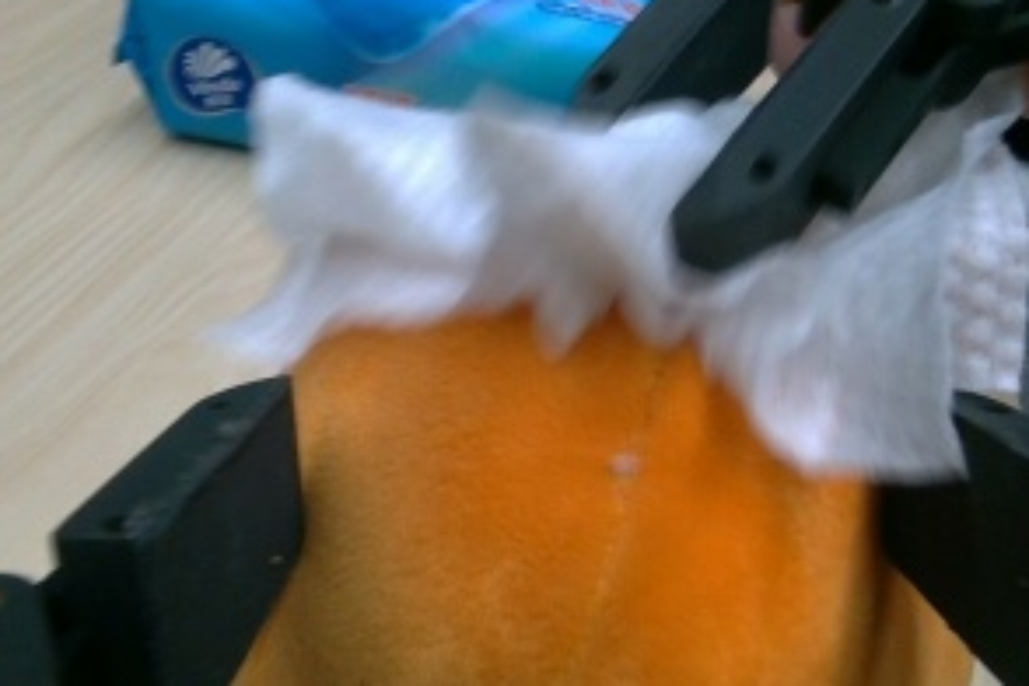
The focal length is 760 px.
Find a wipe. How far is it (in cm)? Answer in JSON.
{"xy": [449, 215], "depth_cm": 9.4}
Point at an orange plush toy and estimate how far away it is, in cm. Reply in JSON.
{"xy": [600, 603], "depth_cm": 8.5}
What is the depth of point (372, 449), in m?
0.092
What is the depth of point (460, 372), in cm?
9.8
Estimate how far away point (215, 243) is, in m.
0.258
